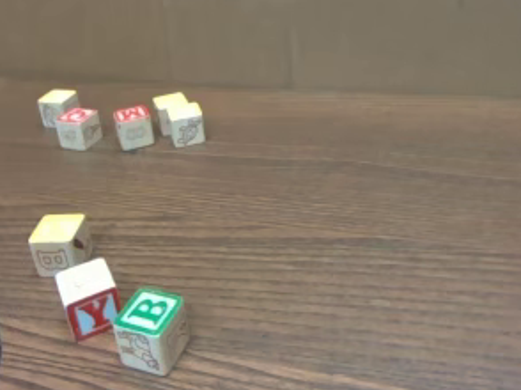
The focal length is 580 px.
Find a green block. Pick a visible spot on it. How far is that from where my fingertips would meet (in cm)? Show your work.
Where the fingertips would meet: pixel (270, 324), depth ≈ 9.5 cm
Green block: pixel (147, 312), depth ≈ 31.6 cm
Forward = object depth - fingertip depth = 31.6 - 9.5 = 22.1 cm
Right of the fingertips ≈ -6.8 cm
Down from the fingertips ≈ 7.5 cm
Straight-line distance = sqrt(forward^2 + right^2 + down^2) = sqrt(22.1^2 + (-6.8)^2 + 7.5^2) = 24.3 cm
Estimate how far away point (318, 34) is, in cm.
61.9
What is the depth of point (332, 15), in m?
0.604
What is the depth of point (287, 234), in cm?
41.5
